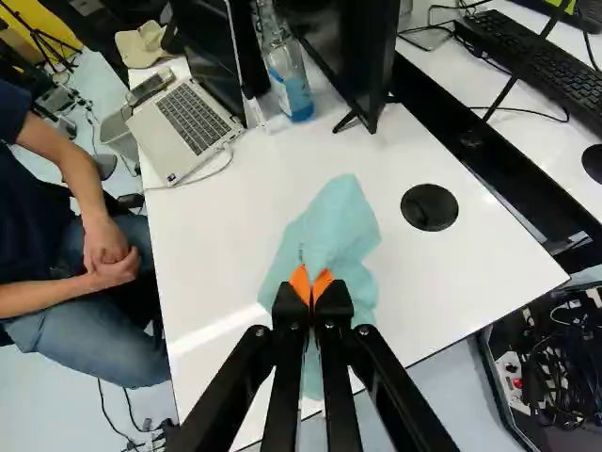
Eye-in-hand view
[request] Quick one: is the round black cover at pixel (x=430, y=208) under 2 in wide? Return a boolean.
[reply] False
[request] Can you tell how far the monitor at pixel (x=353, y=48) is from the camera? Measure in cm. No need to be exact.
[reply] 34 cm
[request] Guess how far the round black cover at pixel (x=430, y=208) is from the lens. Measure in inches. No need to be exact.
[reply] 15 in
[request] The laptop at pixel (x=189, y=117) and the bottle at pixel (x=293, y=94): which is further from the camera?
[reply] The laptop
